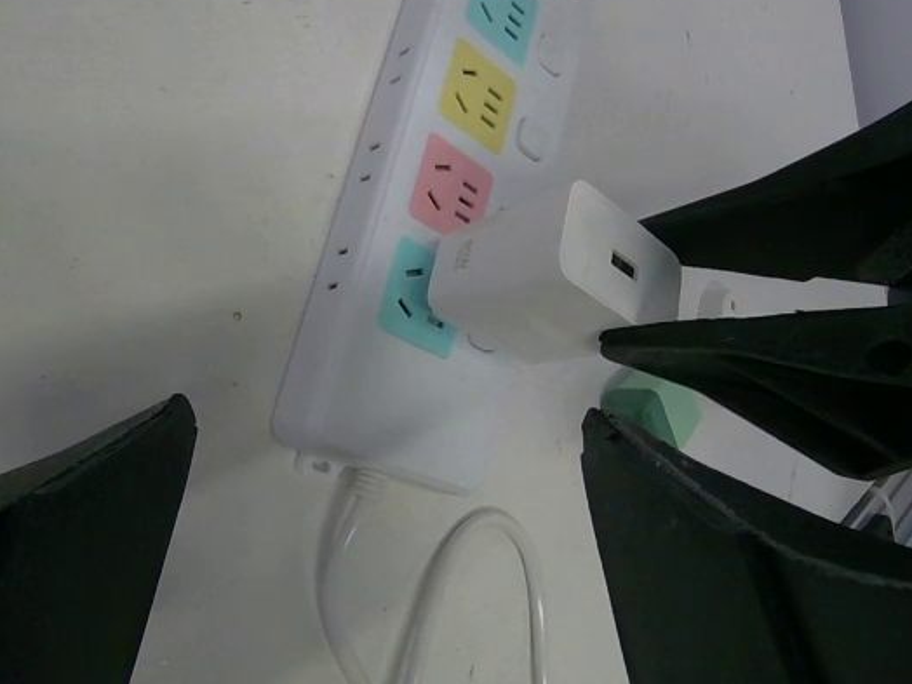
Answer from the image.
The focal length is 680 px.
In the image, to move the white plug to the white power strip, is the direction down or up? Down.
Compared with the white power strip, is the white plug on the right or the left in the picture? Right.
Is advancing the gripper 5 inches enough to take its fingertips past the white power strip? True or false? True.
